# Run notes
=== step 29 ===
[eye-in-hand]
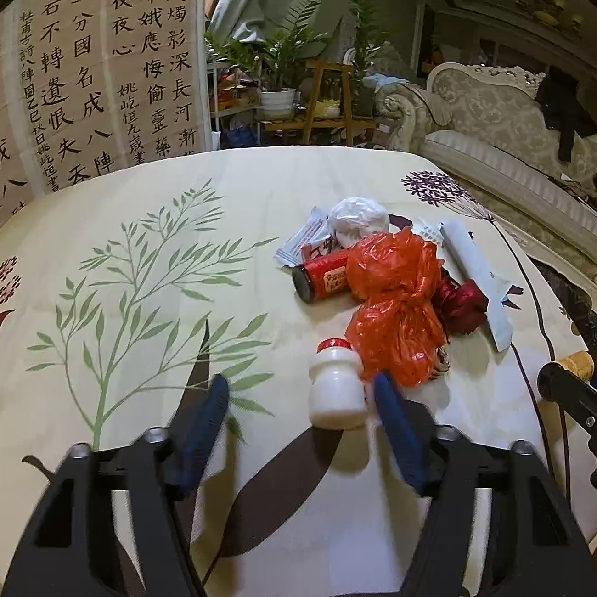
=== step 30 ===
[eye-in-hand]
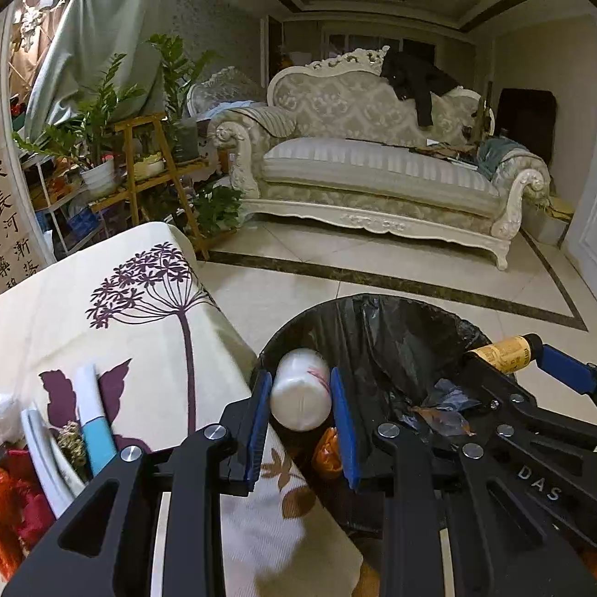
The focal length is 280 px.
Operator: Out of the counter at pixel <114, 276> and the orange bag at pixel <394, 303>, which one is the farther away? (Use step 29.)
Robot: The farther one is the counter.
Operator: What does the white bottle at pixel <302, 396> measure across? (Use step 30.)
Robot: The white bottle at pixel <302, 396>: about 0.023 m.
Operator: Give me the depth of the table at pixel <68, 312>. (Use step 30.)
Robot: Its depth is about 0.204 m.
